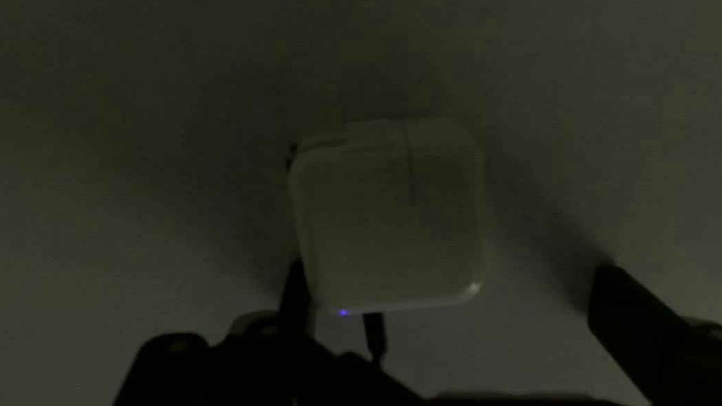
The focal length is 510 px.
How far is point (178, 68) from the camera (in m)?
0.131
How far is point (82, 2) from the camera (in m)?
0.125
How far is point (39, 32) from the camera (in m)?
0.127
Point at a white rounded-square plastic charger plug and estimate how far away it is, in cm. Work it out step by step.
Location: (391, 219)
Opposite edges: (295, 225), (484, 206)
Size in pixels = sqrt((484 - 295)^2 + (225 - 206)^2) = 190 px
True size: about 4.4 cm
Depth = focal length * true size / size in pixels = 510 * 4.4 / 190 = 11.8 cm
